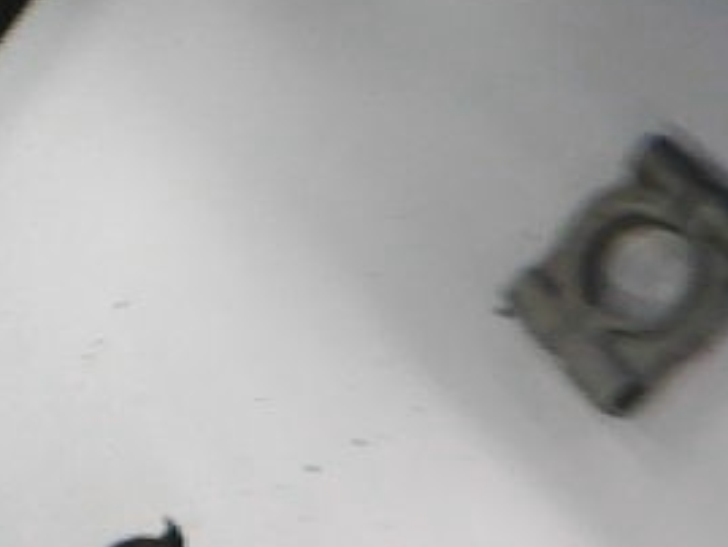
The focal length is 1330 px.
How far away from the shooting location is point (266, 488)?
1.088 ft

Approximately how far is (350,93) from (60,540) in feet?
0.456

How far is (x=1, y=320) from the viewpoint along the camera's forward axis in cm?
40.7

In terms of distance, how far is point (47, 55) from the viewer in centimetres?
43.3

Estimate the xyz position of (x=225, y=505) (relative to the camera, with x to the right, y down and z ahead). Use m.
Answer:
(-0.033, 0.057, 0.337)

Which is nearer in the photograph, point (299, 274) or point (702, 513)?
point (702, 513)

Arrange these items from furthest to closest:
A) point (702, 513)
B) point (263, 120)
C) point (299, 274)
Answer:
point (263, 120), point (299, 274), point (702, 513)

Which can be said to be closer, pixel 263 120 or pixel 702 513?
pixel 702 513

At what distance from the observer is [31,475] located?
379 millimetres

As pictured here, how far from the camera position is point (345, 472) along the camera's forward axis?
12.59 inches

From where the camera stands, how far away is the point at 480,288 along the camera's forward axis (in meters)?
0.314

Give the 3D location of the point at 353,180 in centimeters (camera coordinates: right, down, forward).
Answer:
(-0.3, -2.4, 34.7)

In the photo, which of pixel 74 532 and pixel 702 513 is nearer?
pixel 702 513

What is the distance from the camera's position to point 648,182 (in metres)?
0.283

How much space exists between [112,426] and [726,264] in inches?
6.98

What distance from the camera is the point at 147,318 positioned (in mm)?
373

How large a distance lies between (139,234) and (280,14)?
7.3 cm

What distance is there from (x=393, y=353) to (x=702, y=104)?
94 millimetres

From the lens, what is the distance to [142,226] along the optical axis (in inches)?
15.19

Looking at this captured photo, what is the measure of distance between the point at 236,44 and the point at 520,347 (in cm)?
13.8

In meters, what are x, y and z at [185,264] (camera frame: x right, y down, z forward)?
(-0.048, -0.003, 0.372)

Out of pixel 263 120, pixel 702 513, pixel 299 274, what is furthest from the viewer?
pixel 263 120
